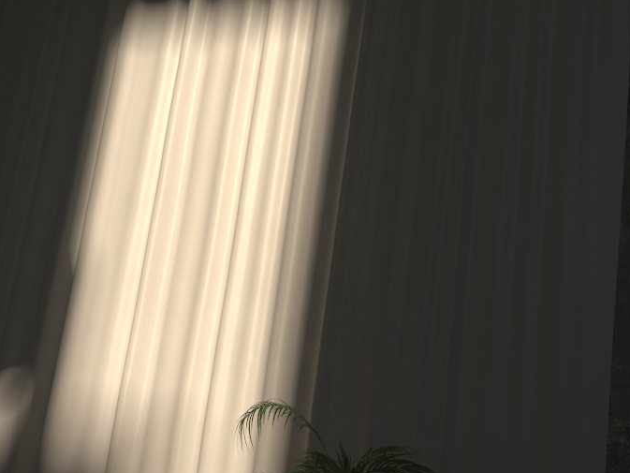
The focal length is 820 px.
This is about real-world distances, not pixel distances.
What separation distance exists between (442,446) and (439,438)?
43mm

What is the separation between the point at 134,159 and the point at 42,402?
6.10 feet

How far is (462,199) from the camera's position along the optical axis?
491 cm

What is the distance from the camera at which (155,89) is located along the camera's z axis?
6091 millimetres

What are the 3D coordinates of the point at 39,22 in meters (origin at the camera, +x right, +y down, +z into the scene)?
(-2.25, -1.73, 6.80)

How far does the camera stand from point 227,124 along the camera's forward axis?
573 cm

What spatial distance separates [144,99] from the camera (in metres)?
6.13

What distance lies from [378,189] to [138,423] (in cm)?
218

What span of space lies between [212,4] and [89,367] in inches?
110

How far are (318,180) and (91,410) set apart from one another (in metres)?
2.17

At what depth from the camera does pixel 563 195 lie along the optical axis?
4.73 metres

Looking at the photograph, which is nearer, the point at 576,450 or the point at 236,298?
the point at 576,450

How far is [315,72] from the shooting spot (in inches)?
220

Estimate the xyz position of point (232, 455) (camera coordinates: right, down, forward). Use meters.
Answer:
(-0.51, 1.35, 4.94)

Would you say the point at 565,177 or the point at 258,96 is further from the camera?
the point at 258,96

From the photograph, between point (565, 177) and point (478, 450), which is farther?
point (565, 177)

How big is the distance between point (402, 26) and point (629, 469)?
3.04 m

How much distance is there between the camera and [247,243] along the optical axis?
17.7ft

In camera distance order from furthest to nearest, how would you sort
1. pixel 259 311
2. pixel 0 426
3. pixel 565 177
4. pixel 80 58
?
pixel 80 58 → pixel 0 426 → pixel 259 311 → pixel 565 177

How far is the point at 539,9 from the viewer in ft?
17.0

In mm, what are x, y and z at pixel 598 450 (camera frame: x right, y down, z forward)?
(1472, 1115, 4274)

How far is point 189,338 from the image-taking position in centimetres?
531

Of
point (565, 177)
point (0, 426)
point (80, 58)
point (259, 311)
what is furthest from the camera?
point (80, 58)
